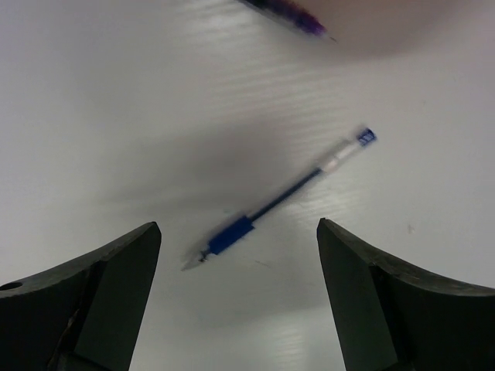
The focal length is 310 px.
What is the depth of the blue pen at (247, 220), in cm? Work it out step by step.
Real size ≈ 14.2 cm
Edge pixels: (182, 269), (370, 131)
Size in the image = √((370 − 182)² + (269 − 131)²) = 233 px
Distance from the camera = focal length × real size ÷ size in the image = 310 × 14.2 ÷ 233 = 18.9 cm
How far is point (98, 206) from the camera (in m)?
0.180
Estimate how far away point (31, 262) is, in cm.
19.1
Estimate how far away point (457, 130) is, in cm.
17.5
